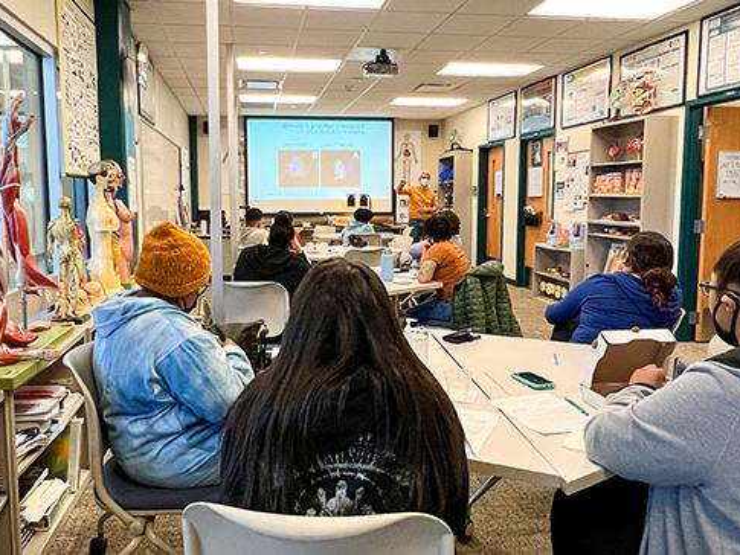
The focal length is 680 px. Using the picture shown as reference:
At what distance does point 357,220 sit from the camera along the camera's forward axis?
25.2 feet

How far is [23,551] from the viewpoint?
2016mm

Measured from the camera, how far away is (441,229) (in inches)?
173

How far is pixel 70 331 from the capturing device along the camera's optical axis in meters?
2.51

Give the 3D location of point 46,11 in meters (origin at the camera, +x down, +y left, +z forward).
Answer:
(-1.37, 1.67, 3.42)

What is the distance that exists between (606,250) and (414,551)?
6.14 metres

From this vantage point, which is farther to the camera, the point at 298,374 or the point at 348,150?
the point at 348,150

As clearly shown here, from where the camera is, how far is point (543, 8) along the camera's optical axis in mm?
5050

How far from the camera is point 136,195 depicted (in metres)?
5.25

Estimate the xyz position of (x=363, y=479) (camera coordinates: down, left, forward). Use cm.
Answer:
(35, 1, 119)

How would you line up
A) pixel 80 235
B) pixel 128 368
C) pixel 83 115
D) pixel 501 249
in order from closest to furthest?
pixel 128 368 < pixel 80 235 < pixel 83 115 < pixel 501 249

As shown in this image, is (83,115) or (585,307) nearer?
(585,307)

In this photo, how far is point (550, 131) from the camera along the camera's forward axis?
792 centimetres

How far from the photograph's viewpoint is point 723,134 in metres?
5.52

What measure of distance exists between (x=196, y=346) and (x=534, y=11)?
14.2 ft

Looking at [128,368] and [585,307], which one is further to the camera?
[585,307]

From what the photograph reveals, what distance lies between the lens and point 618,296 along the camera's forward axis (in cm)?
283

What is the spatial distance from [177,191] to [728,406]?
8128 millimetres

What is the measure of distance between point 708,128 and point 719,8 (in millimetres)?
891

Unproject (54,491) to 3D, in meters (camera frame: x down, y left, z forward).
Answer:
(0.72, 1.06, 2.24)

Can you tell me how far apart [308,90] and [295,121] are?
264cm

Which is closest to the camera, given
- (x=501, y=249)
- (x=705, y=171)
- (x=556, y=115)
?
(x=705, y=171)

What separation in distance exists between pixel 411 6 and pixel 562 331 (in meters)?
2.88
